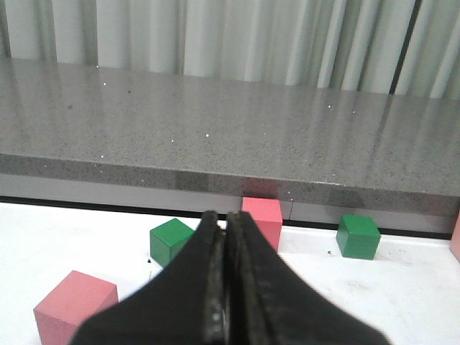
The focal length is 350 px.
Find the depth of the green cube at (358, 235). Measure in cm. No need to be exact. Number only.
53
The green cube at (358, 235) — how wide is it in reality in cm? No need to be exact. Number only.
7
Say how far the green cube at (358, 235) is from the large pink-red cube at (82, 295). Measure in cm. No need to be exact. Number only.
38
